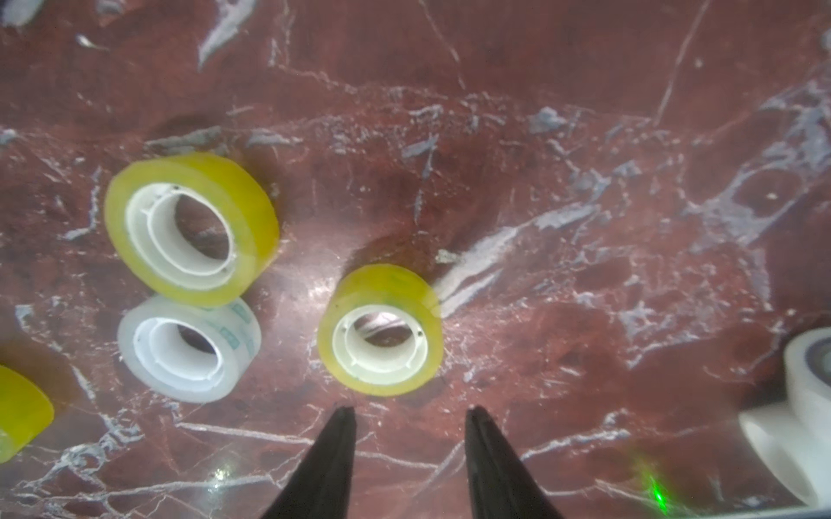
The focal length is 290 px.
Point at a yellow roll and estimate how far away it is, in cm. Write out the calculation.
Pixel: (197, 280)
Opposite edges: (137, 276), (243, 170)
Size in the image = √((243 - 137)² + (276 - 170)²) = 150 px
Actual size ≈ 5.1 cm
Distance from the camera = focal length × actual size / size in the image = 290 × 5.1 / 150 = 9.9 cm
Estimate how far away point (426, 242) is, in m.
0.113
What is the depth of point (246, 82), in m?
0.093
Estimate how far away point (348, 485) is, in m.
0.087
